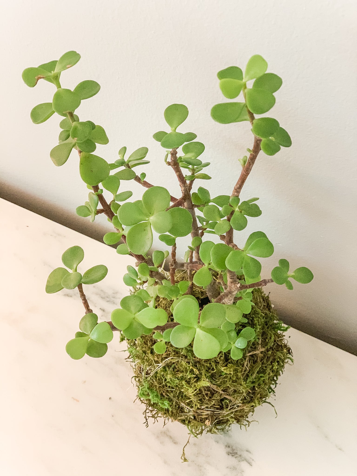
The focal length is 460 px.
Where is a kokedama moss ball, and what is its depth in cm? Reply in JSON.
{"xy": [213, 376], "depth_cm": 34.7}
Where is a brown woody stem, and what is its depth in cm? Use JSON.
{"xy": [84, 299], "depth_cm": 28.8}
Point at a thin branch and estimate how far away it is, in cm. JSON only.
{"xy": [238, 288], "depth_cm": 29.5}
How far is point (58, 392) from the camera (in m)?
0.432
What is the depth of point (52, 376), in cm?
44.1
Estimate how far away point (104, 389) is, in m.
0.433
